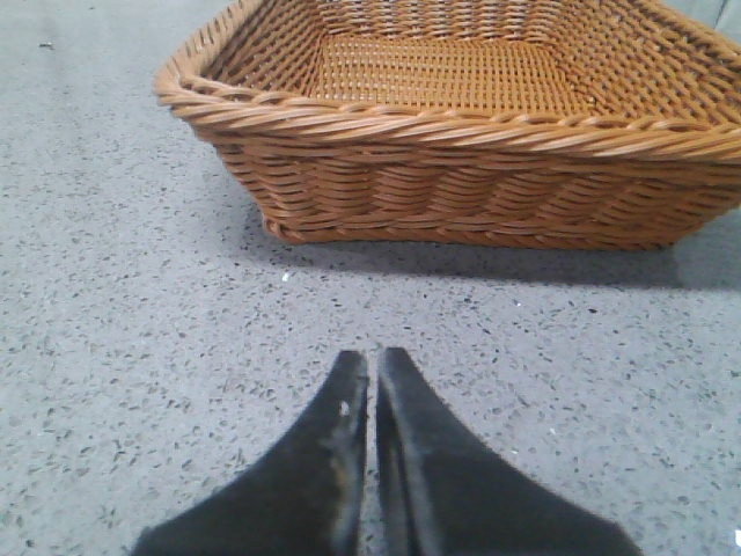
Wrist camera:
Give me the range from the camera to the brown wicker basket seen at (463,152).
18.4 cm
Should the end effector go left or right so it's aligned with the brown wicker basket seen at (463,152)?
right
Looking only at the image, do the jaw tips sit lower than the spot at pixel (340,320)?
yes
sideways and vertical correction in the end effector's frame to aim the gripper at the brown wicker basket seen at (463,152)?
3.1 cm right, then 3.8 cm up
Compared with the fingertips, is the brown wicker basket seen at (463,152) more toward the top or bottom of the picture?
top
